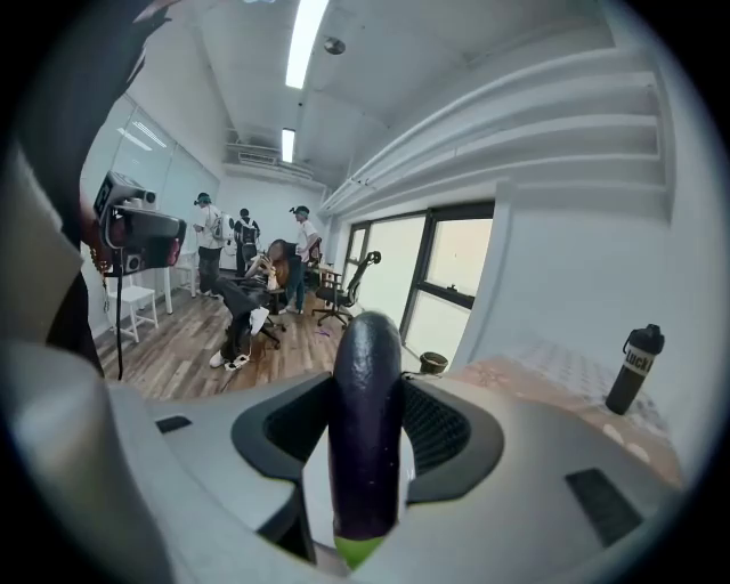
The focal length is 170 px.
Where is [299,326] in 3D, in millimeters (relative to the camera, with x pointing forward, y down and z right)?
(2251, 540, -915)

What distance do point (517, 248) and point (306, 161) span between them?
15.434 ft

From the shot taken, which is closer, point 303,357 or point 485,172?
point 485,172

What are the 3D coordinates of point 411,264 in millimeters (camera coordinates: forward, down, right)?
(2180, -307, 588)

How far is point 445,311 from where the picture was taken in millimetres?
1636

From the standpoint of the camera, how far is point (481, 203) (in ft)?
4.074

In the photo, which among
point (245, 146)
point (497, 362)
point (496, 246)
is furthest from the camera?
point (245, 146)

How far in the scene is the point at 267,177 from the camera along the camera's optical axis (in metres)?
3.791

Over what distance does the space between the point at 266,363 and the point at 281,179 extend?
465.4 cm

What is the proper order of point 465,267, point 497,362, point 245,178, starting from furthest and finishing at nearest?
point 245,178, point 465,267, point 497,362

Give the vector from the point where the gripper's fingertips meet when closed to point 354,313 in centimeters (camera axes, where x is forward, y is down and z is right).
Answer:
(292.5, 40.0, -20.2)

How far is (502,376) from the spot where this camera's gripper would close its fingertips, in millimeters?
426

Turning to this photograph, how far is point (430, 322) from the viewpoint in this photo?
1806 mm

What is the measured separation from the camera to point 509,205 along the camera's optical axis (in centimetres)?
84.5

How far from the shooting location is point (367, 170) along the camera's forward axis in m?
1.628

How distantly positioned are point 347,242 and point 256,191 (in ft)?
9.465

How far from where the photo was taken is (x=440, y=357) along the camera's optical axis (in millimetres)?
1445

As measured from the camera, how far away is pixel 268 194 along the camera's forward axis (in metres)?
3.940

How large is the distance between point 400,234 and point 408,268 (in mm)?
579

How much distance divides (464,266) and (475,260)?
0.118 meters

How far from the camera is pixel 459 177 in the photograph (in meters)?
1.202

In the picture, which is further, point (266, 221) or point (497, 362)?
point (266, 221)

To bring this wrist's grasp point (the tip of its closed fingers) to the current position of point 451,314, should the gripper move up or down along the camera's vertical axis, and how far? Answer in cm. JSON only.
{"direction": "down", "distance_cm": 20.7}

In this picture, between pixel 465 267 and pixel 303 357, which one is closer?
pixel 465 267

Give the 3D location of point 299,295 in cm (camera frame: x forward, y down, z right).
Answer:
(265.9, 13.4, -106.8)

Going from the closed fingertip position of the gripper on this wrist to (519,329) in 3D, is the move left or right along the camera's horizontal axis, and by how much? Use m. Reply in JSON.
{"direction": "right", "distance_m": 0.900}

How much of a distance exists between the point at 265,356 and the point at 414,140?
7.384 feet
